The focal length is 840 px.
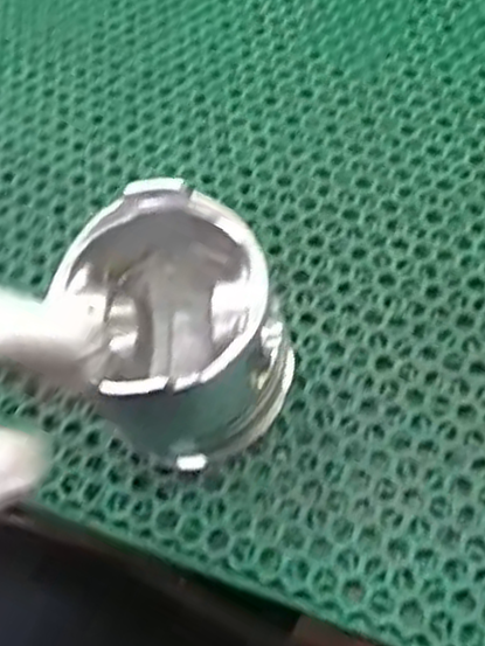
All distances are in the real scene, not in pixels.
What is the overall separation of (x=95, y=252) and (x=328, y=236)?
123 millimetres

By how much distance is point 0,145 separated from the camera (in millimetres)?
495

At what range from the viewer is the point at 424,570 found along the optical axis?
0.351 meters

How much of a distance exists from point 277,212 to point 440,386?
4.93 inches

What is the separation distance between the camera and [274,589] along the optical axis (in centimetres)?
36.2

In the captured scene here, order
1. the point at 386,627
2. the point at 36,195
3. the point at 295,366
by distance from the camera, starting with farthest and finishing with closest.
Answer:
1. the point at 36,195
2. the point at 295,366
3. the point at 386,627

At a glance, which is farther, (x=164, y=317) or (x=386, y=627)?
(x=164, y=317)

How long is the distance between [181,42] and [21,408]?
238 millimetres

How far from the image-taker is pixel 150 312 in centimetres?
40.1

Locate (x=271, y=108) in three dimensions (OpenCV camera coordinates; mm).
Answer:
(16, -123, 473)

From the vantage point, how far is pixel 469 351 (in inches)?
15.23

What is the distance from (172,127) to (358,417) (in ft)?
0.664

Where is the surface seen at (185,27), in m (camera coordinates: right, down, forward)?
(-0.037, -0.186, 0.515)

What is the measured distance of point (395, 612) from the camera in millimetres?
347

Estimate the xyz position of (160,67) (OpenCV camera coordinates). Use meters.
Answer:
(-0.050, -0.156, 0.503)

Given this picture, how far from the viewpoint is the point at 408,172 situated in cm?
43.5

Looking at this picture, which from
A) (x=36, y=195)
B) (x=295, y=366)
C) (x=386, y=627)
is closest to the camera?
(x=386, y=627)

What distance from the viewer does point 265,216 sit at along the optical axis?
43.9 centimetres

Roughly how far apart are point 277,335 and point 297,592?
0.332 ft

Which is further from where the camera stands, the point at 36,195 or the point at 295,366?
the point at 36,195

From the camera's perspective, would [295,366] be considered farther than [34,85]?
No

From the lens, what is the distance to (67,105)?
1.631 feet

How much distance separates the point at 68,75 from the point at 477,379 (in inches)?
11.89
